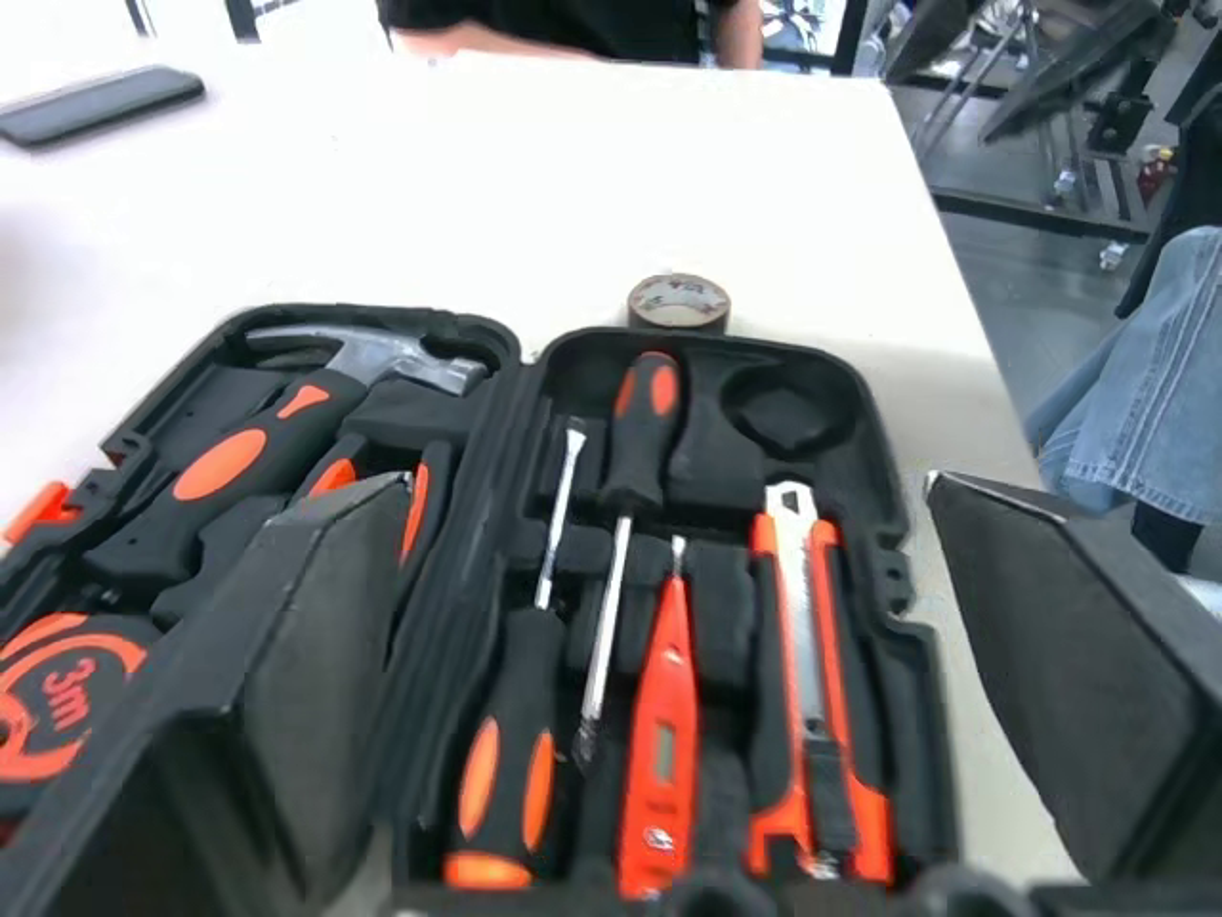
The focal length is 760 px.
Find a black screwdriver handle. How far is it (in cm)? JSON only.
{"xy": [646, 402], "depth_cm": 30.4}
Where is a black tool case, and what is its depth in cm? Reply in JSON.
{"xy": [294, 721], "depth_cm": 6.7}
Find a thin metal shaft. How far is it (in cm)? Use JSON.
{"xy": [575, 438], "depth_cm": 30.0}
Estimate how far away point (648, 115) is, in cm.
60.3
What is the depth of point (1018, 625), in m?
0.081
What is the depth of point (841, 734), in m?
0.215
